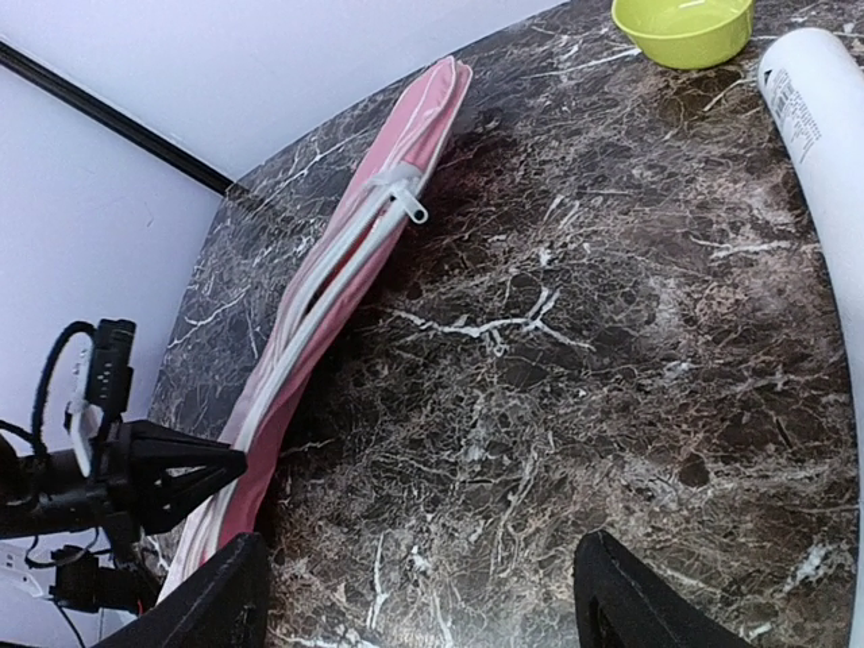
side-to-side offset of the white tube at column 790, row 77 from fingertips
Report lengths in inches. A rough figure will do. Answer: 8 in to the right
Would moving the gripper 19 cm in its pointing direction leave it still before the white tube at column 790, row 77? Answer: no
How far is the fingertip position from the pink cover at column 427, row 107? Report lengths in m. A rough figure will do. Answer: 0.33 m
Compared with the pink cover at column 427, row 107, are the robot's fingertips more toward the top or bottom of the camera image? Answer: bottom
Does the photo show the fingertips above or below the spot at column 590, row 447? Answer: below
